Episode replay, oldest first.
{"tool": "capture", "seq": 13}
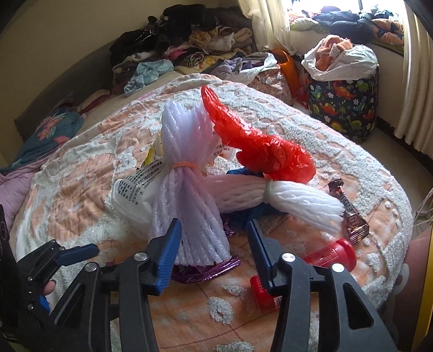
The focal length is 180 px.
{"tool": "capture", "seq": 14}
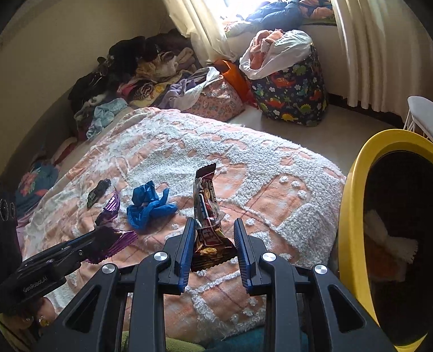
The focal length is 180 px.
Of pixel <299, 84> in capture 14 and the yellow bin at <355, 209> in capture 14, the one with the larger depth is pixel <299, 84> in capture 14.
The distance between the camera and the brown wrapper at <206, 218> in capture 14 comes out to 112 millimeters.
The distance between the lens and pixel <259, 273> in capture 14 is 69 millimeters.
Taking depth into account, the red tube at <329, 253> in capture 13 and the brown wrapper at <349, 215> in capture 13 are 58 millimeters apart.
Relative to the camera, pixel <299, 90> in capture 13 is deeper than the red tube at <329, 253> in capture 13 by 1137 millimeters.
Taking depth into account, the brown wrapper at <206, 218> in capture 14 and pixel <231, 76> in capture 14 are 1461 millimeters apart.
